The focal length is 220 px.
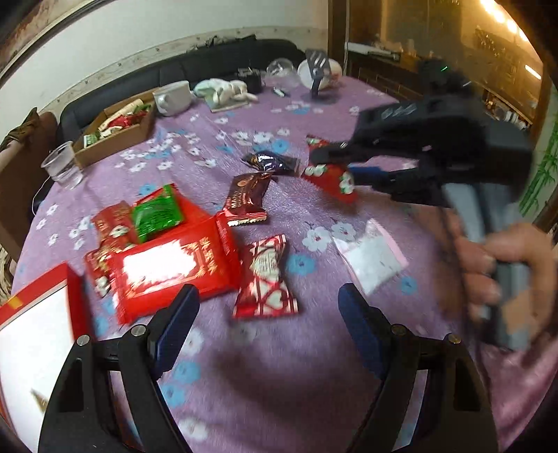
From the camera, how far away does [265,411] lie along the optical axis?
0.10 meters

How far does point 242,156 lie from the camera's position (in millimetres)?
258

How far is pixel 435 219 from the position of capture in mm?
189

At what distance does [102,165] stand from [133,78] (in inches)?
46.50

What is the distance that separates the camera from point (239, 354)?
4.97 inches

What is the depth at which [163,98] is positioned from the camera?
34.3 cm

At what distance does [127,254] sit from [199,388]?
0.379 feet

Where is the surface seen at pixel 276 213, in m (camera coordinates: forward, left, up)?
(0.202, -0.008, 0.014)

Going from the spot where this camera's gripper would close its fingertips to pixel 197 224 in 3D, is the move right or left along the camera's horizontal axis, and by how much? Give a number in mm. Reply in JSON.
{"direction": "left", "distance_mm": 54}

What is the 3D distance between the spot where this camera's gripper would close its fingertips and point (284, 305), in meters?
0.02

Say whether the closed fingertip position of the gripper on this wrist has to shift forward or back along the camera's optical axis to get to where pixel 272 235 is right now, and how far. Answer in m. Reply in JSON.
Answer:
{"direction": "forward", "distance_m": 0.057}

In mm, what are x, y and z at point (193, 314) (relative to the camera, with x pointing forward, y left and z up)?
(101, 39, -45)

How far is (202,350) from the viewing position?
0.13m

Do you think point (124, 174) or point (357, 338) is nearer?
point (357, 338)

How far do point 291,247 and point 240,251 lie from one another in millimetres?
42

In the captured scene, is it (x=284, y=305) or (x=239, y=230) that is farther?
(x=239, y=230)

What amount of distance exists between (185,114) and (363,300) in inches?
18.13

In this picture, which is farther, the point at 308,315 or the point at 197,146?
the point at 197,146

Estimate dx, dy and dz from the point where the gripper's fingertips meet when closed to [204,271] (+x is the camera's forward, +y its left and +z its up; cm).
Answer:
(1.5, 4.5, 0.4)

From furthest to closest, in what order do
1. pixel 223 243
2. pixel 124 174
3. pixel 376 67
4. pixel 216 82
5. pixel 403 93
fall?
1. pixel 376 67
2. pixel 403 93
3. pixel 216 82
4. pixel 124 174
5. pixel 223 243

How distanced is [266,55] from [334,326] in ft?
5.19

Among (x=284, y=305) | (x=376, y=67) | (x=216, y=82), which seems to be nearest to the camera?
(x=284, y=305)

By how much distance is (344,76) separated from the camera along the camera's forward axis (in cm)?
55.6

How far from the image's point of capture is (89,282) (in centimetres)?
15.5

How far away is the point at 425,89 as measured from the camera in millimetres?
625

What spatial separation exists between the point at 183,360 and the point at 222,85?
472 millimetres

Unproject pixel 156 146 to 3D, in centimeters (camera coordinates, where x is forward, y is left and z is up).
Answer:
(30.3, 18.3, 13.5)
